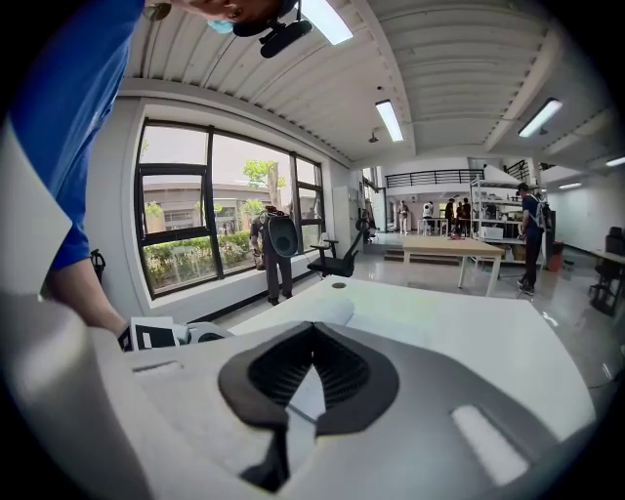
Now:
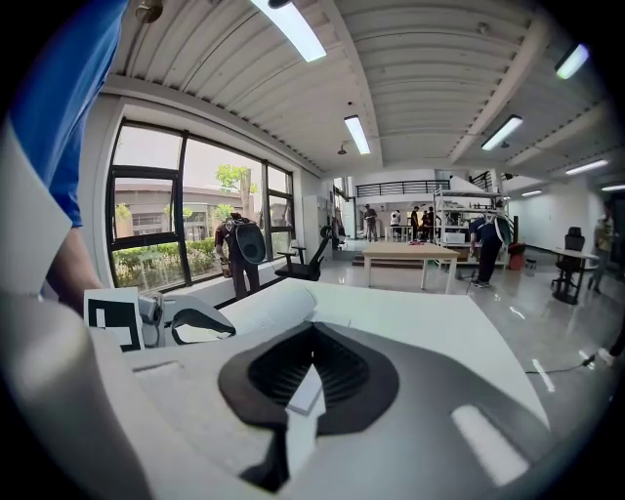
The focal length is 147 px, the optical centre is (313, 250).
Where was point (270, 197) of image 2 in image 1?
[300, 190]
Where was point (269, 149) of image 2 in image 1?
[296, 141]
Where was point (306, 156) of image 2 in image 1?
[334, 146]
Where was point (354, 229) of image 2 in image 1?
[384, 222]
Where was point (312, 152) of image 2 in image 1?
[341, 142]
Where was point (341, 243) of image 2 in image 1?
[371, 236]
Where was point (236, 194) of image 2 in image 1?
[264, 189]
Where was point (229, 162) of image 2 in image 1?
[256, 157]
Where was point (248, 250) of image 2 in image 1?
[280, 243]
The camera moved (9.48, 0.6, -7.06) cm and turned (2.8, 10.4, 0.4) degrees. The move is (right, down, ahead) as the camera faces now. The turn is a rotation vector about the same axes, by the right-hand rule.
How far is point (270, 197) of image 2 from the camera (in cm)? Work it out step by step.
Match in image 1: (300, 190)
Lens distortion: small
Without the rotation = (300, 190) rotated by (-2.8, -10.4, -0.4) degrees = (272, 197)
Parallax in x = 272 − 270 = 2 px, too small to triangulate
Depth ≈ 304.9 cm
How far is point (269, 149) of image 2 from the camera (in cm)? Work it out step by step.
Match in image 1: (296, 141)
Lens distortion: too large to triangulate
Depth ≈ 245.6 cm
